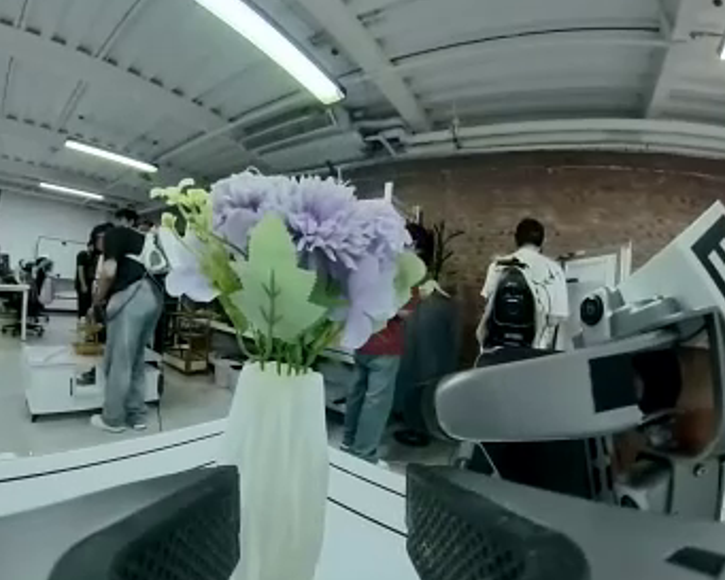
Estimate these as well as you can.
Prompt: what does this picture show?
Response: a gripper's view of a pale vase of purple flowers, with people standing in a big room behind it.

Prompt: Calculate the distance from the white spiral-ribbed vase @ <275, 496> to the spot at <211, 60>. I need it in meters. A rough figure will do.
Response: Roughly 3.1 metres

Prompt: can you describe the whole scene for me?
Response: a white ribbed vase with purple flowers and green leaves stands up close, between two dark textured gripper fingers. behind it, several people are standing around a large room with a brick wall and a white ceiling. another grey mechanical-looking piece of equipment sticks in from the right.

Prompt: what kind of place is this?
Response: it looks like a big indoor workshop or lab space with a brick wall and long ceiling lights.

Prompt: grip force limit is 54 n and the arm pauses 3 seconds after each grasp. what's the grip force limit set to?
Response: the grip force limit is 54 n.

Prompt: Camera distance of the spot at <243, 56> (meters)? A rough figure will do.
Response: Roughly 2.2 metres

